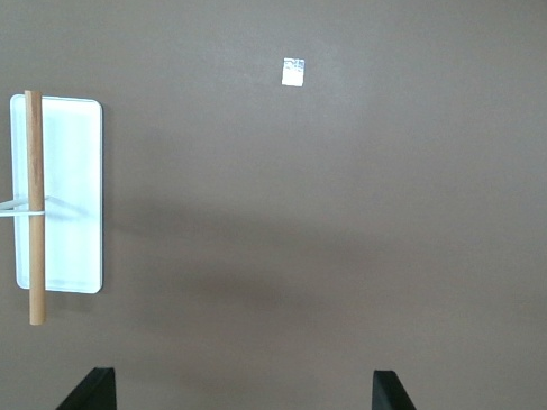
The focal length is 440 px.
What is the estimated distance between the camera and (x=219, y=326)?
1.868 feet

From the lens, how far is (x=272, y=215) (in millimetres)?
546

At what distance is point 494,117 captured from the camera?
0.528m

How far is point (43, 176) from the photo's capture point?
436 millimetres

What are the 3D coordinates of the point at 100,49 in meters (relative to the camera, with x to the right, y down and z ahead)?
(-0.203, -0.182, 0.512)

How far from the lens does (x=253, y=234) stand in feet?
1.803

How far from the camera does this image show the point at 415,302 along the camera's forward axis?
56.6 cm

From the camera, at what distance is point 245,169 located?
53.6 cm

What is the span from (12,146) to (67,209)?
3.88 inches

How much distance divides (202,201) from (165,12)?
22.4cm

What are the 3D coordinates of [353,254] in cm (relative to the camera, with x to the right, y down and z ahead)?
(10.2, 6.3, 55.5)

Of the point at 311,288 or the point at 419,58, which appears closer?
the point at 419,58

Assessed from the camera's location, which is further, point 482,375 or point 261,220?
point 482,375

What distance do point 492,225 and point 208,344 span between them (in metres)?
0.399

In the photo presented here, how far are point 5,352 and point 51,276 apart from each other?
0.434 ft

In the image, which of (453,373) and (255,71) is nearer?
(255,71)

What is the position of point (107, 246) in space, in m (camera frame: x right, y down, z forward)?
(-0.211, 0.053, 0.551)

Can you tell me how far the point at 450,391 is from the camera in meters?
0.588

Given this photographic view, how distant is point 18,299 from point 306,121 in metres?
0.436

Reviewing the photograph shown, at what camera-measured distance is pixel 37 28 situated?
0.507m

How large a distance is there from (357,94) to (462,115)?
0.130 meters
